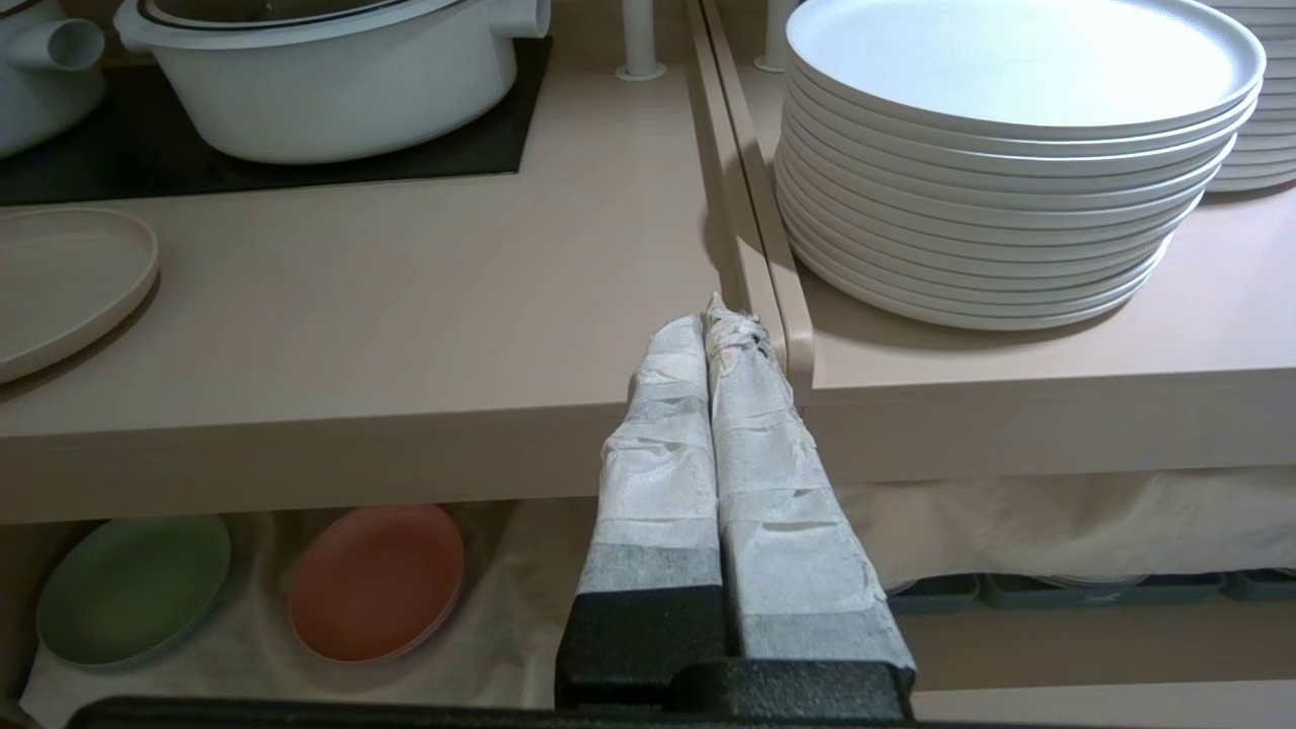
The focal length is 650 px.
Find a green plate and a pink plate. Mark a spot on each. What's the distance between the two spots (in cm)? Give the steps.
Green plate: pixel (132, 587), depth ≈ 73.6 cm
Pink plate: pixel (376, 580), depth ≈ 73.4 cm
Difference in the image plane ≈ 28.6 cm
Depth difference = 73.6 − 73.4 = 0.2 cm
Straight-line distance = √(difference in the image plane² + depth difference²) = √(28.6² + 0.2²) = 28.6 cm
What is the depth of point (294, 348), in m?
0.39
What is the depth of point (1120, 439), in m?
0.39
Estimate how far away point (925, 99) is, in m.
0.32
